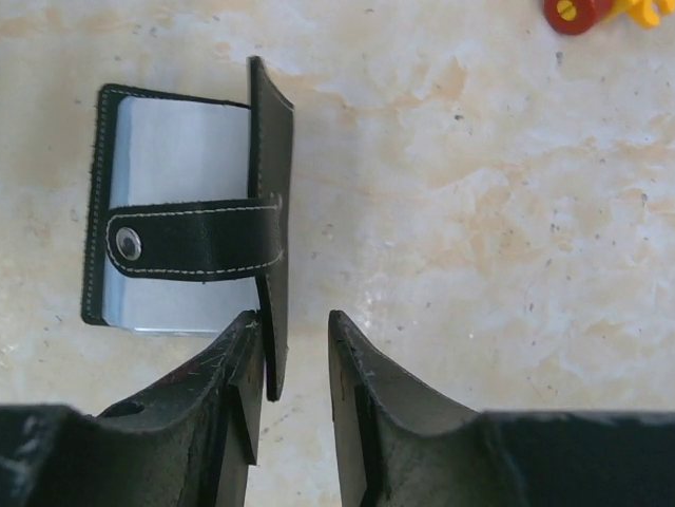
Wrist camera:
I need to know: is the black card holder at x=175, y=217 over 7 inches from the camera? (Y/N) N
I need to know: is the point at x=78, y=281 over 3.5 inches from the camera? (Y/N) Y
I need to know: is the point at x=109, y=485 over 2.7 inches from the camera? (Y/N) N
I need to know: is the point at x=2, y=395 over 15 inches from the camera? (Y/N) N
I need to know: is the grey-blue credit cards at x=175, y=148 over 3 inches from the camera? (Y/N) Y
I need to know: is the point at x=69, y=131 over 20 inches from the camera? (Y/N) N
